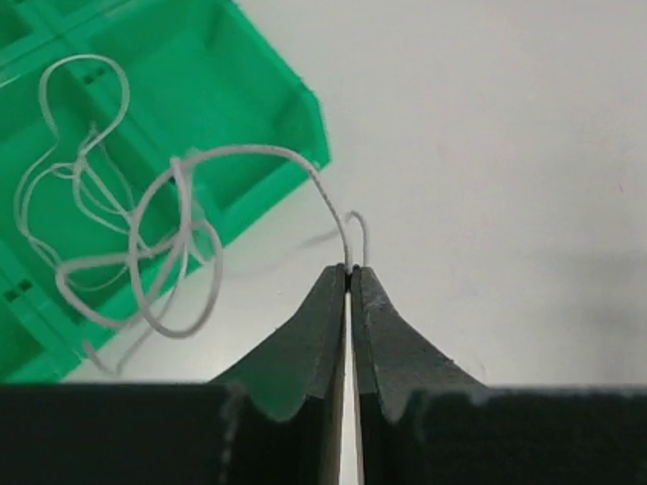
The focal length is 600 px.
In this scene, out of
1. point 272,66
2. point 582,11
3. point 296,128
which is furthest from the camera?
point 582,11

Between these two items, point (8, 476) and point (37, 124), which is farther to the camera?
point (37, 124)

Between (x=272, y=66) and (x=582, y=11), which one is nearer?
(x=272, y=66)

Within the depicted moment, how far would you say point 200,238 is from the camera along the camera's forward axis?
1.485 feet

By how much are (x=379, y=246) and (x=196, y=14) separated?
0.25 m

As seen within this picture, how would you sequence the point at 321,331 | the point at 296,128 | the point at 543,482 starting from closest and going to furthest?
the point at 543,482, the point at 321,331, the point at 296,128

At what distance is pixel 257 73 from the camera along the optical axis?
18.83 inches

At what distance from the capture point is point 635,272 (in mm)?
613

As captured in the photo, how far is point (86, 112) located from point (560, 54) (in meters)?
0.50

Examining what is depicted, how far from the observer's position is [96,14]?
41.6 cm

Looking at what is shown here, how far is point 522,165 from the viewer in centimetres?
59.7

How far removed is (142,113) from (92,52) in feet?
0.18

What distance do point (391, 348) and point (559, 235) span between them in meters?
0.55

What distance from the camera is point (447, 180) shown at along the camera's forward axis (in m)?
0.57

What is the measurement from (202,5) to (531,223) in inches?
14.44

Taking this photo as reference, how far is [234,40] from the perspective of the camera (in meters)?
0.47

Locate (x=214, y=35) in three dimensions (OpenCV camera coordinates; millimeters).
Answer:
(-89, -170, 487)

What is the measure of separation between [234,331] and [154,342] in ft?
0.20

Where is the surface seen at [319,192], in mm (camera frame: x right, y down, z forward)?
(-3, -43, 519)

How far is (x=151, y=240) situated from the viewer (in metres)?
0.47

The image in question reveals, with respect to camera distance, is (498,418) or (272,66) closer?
(498,418)

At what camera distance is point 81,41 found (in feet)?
1.34

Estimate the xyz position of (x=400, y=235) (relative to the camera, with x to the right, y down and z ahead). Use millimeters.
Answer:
(70, -7, 541)
